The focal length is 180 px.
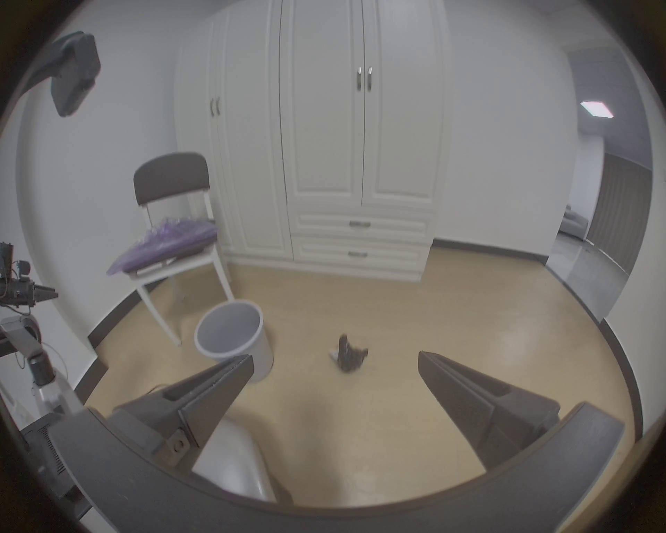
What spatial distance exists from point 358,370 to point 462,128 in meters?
1.667

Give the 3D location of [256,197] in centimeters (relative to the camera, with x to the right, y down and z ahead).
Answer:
(-43.9, -39.8, 94.0)

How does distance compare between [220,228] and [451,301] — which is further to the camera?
[220,228]

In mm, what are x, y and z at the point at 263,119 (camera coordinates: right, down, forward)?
(-349, -730, 703)

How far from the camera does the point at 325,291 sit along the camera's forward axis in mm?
1002

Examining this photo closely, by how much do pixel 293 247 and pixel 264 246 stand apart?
20.5 centimetres

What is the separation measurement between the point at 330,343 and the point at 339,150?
858 millimetres

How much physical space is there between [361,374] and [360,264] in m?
0.618

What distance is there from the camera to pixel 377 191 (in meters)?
0.818

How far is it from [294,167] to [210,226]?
498 mm

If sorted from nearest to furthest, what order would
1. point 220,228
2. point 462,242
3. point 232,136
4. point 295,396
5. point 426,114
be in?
point 295,396, point 426,114, point 232,136, point 220,228, point 462,242

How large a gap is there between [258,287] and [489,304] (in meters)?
1.401

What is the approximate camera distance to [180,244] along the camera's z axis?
0.492 metres

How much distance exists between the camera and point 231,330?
0.608 m

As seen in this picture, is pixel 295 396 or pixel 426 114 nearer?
pixel 295 396

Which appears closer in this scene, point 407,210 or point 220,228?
point 407,210

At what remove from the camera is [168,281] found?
1.047 m

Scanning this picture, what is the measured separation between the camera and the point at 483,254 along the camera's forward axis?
4.566 ft

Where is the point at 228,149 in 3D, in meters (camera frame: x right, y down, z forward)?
(-0.585, -0.656, 0.804)

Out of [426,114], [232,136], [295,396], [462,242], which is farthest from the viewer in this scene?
[462,242]

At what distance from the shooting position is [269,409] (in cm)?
47.4

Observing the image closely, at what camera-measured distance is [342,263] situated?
1.077 meters

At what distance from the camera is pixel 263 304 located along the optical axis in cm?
90.9
